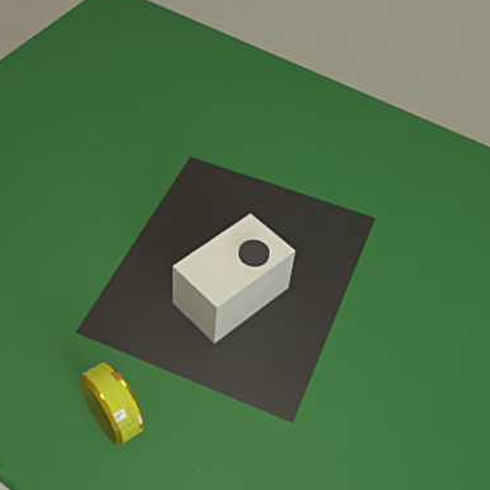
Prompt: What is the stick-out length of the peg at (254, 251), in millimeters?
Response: 7 mm

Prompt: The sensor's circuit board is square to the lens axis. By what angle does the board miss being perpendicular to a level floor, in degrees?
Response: 51°

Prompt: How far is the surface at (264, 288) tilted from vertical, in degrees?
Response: 0°

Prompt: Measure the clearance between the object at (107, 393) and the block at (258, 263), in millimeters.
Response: 132 mm

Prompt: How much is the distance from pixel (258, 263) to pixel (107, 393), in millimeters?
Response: 237 mm

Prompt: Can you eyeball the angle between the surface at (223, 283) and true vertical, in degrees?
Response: 90°

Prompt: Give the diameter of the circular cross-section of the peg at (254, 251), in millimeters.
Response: 37 mm

